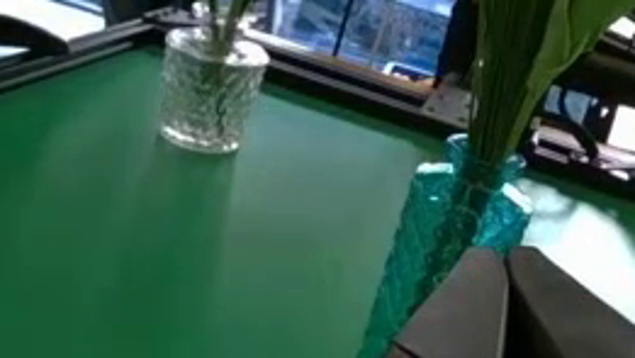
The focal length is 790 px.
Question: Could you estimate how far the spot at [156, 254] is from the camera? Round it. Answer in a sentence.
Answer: From the lens, the spot at [156, 254] is about 19 in away.

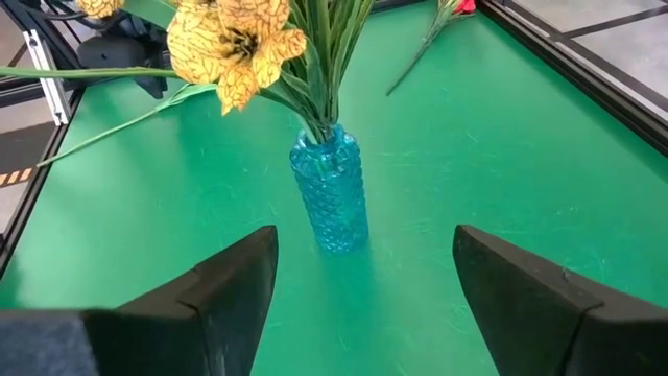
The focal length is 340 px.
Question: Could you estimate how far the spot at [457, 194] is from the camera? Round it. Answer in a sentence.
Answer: From the lens, the spot at [457, 194] is about 14 in away.

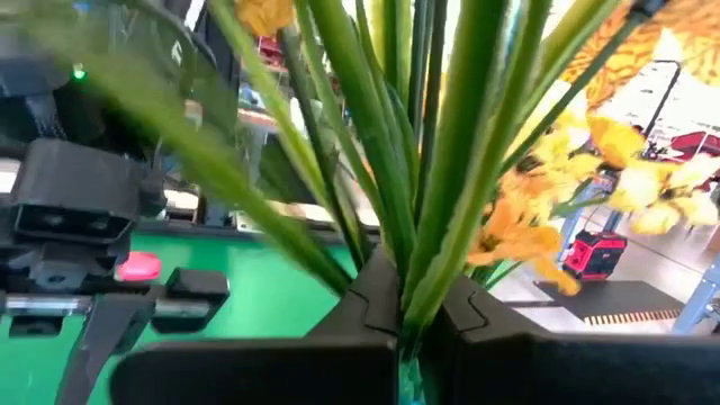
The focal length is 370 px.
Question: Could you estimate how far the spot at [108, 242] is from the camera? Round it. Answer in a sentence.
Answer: From the lens, the spot at [108, 242] is about 8 in away.

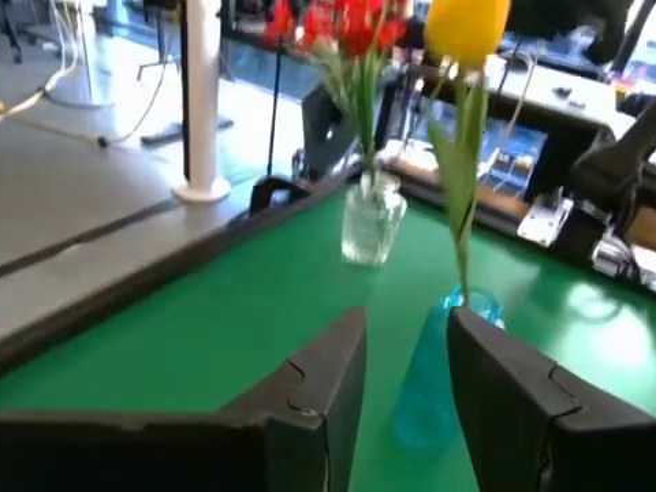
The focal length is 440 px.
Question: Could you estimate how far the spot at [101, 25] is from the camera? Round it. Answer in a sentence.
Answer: From the lens, the spot at [101, 25] is about 161 in away.

